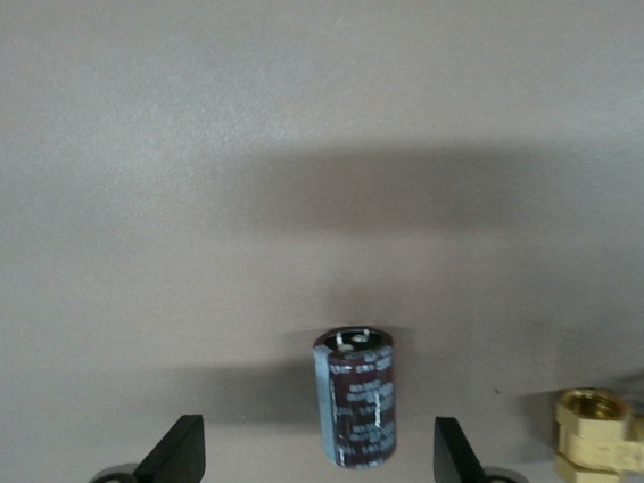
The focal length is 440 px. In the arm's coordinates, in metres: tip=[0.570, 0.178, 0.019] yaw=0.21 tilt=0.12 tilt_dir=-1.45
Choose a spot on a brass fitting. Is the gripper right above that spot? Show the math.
Brass fitting: pixel (594, 439)
Going straight down, the gripper lands at: (319, 439)
Offset right in the image ≈ 0.105 m
Offset up in the image ≈ -0.002 m
Image right, in the arm's axes = (cos(yaw), sin(yaw)) = (cos(0.21), sin(0.21)) = (0.978, 0.208)
Image up, in the arm's axes = (-sin(yaw), cos(yaw)) = (-0.208, 0.978)
Move = offset right × image right + offset up × image up = 0.105 × (0.978, 0.208) + (-0.002) × (-0.208, 0.978) = (0.103, 0.020) m
New position = tip + move = (0.570, 0.178) + (0.103, 0.020) = (0.673, 0.198) m
Distance to move = √(0.103² + 0.020²) = 0.105 m
Lined up (within 0.02 m)? 0.105 ≥ 0.02, so no
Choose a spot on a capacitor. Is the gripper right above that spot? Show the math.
Capacitor: pixel (357, 396)
Going straight down, the gripper lands at: (319, 439)
Offset right in the image ≈ 0.014 m
Offset up in the image ≈ 0.019 m
Image right, in the arm's axes = (cos(yaw), sin(yaw)) = (cos(0.21), sin(0.21)) = (0.978, 0.208)
Image up, in the arm's axes = (-sin(yaw), cos(yaw)) = (-0.208, 0.978)
Move = offset right × image right + offset up × image up = 0.014 × (0.978, 0.208) + 0.019 × (-0.208, 0.978) = (0.010, 0.021) m
New position = tip + move = (0.570, 0.178) + (0.010, 0.021) = (0.580, 0.199) m
Distance to move = √(0.010² + 0.021²) = 0.023 m
Lined up (within 0.02 m)? 0.023 ≥ 0.02, so no
